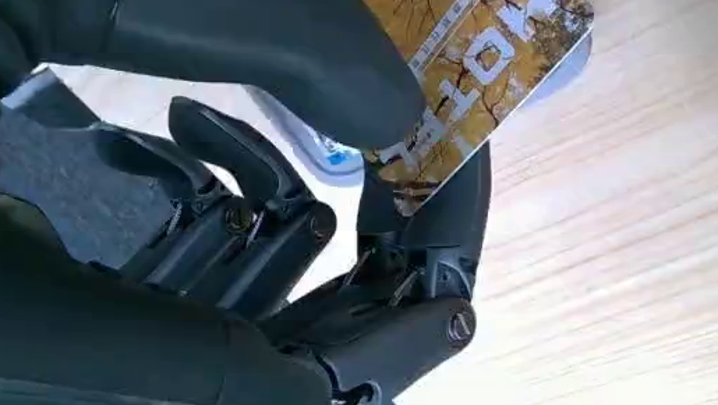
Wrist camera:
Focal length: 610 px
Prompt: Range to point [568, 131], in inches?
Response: roughly 7.0 inches

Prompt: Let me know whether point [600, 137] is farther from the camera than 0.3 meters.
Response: nope

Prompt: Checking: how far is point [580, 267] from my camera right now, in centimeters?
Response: roughly 20.9 centimeters

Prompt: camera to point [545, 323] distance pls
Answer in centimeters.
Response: roughly 23.0 centimeters

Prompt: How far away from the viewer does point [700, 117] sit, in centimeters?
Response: roughly 16.5 centimeters

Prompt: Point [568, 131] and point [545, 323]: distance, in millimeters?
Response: roughly 87 millimeters

